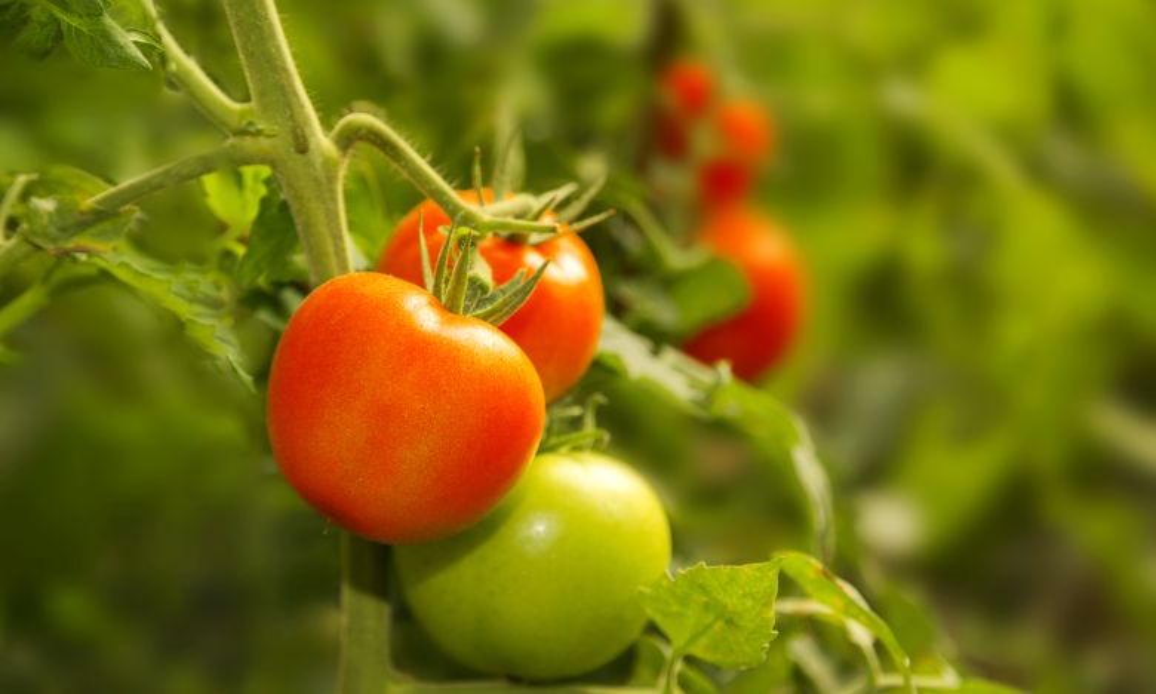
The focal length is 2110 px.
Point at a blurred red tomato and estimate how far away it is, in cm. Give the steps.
Pixel: (766, 294)
Opposite edges: (752, 380), (755, 209)
Size in the image = √((755 - 752)² + (380 - 209)²) = 171 px
Real size ≈ 7.2 cm
Depth = focal length × real size / size in the image = 2110 × 7.2 / 171 = 88.8 cm
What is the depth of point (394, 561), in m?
0.547
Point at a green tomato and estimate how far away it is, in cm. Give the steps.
Pixel: (543, 571)
Opposite edges: (430, 633), (661, 506)
Size in the image = √((661 - 430)² + (633 - 506)²) = 264 px
Real size ≈ 6.6 cm
Depth = focal length × real size / size in the image = 2110 × 6.6 / 264 = 52.8 cm
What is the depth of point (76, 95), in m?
0.890
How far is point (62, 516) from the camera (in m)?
0.922
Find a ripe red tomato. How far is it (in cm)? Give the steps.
Pixel: (399, 410)
Opposite edges: (283, 338), (515, 481)
Size in the image = √((515 - 283)² + (481 - 338)²) = 273 px
Real size ≈ 6.0 cm
Depth = focal length × real size / size in the image = 2110 × 6.0 / 273 = 46.4 cm
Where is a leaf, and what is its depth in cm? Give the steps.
Pixel: (726, 410)
Opposite edges: (605, 321), (833, 513)
Size in the image = √((833 - 605)² + (513 - 321)²) = 298 px
Real size ≈ 8.3 cm
Depth = focal length × real size / size in the image = 2110 × 8.3 / 298 = 58.8 cm
